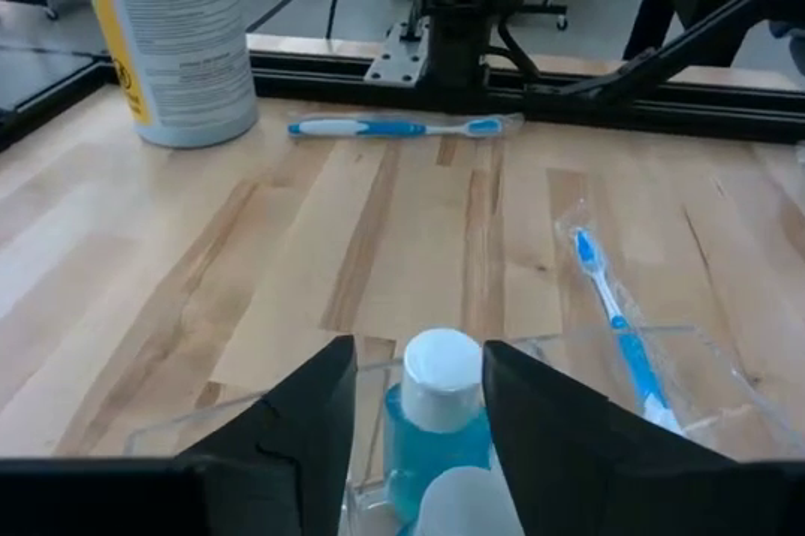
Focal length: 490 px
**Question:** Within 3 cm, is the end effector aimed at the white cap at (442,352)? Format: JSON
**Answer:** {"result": true}

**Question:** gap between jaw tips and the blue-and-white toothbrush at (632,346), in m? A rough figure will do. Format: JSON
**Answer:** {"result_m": 0.19}

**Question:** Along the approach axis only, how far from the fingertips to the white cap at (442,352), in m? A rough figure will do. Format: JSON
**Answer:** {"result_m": 0.02}

